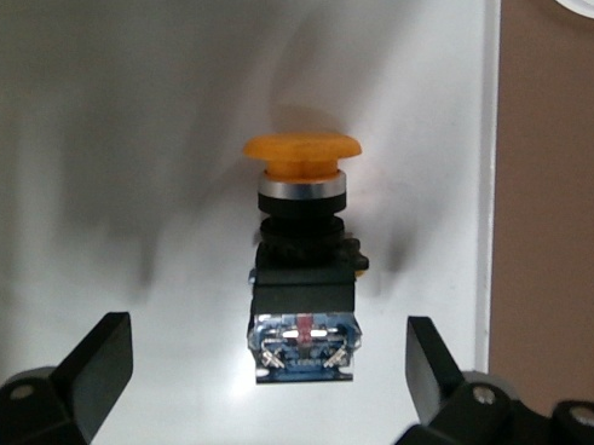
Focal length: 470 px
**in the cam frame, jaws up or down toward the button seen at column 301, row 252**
up

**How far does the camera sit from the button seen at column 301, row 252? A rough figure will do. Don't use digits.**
fifteen centimetres

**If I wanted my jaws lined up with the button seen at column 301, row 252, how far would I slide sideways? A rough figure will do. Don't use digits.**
right: one centimetre

